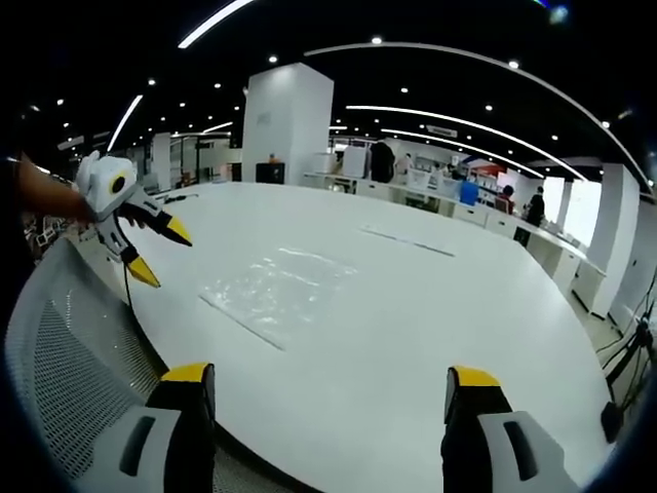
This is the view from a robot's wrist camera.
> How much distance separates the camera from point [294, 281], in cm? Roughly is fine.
35cm
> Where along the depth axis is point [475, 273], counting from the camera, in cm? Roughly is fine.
44cm
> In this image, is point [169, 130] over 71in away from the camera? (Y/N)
Y
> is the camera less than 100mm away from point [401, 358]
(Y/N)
N
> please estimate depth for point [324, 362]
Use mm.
213mm
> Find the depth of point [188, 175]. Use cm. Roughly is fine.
459cm
